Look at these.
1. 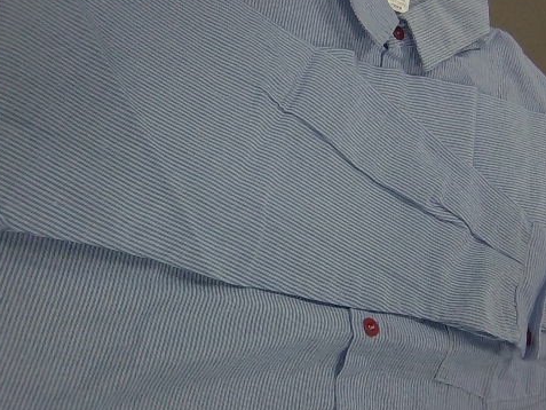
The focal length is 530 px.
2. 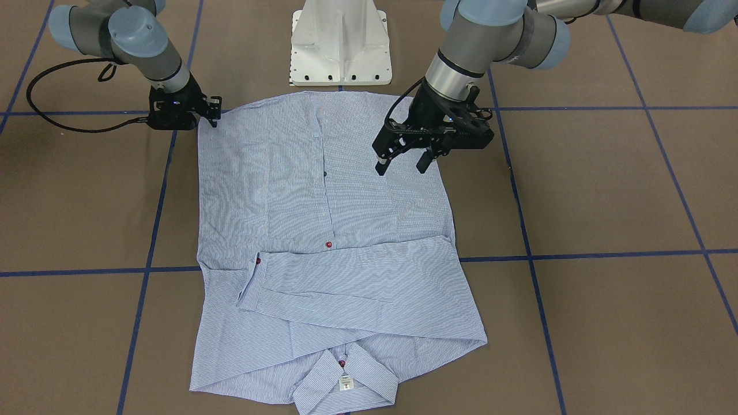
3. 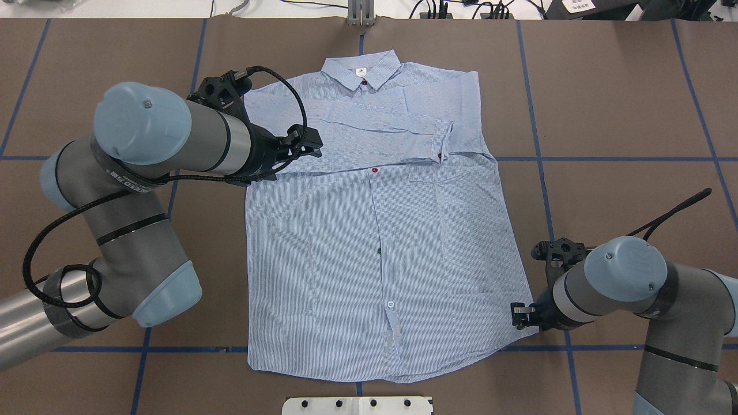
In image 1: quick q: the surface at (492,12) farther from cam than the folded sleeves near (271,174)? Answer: Yes
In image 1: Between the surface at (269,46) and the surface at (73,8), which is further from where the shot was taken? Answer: The surface at (269,46)
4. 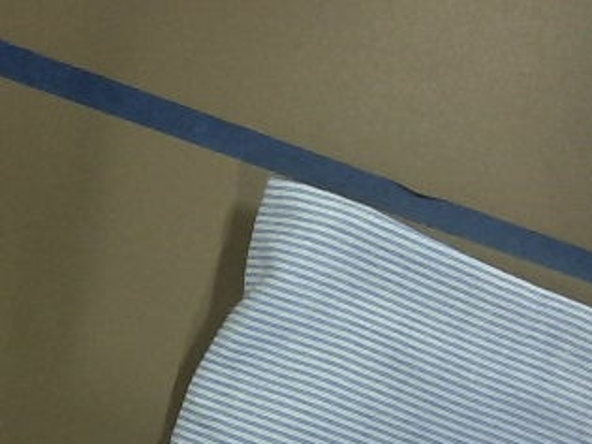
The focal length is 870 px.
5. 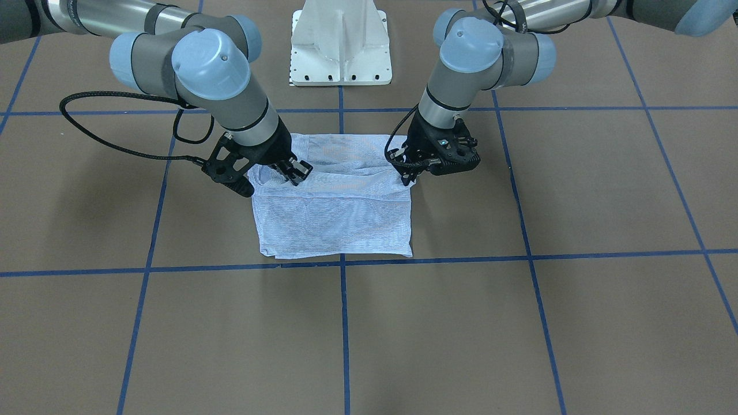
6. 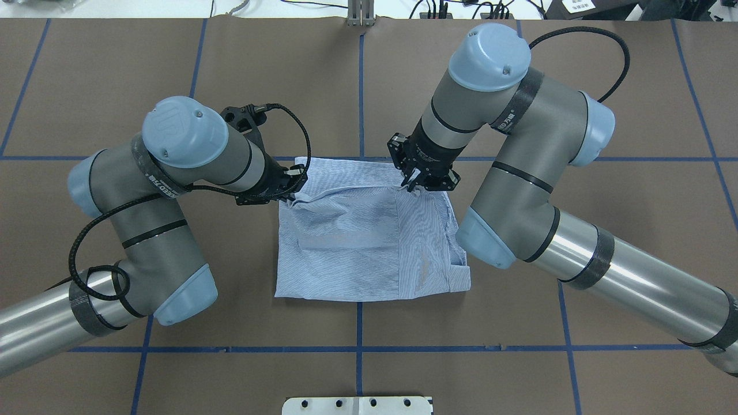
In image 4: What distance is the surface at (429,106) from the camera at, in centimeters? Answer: Roughly 28 cm
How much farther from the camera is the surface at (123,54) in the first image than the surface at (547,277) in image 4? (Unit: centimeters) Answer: 5 cm
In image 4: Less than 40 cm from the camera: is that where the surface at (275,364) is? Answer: Yes
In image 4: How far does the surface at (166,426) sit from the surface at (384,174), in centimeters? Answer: Roughly 10 cm
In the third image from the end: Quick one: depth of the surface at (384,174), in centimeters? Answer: Roughly 27 cm
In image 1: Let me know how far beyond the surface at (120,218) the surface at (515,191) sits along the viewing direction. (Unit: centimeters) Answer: Roughly 15 cm
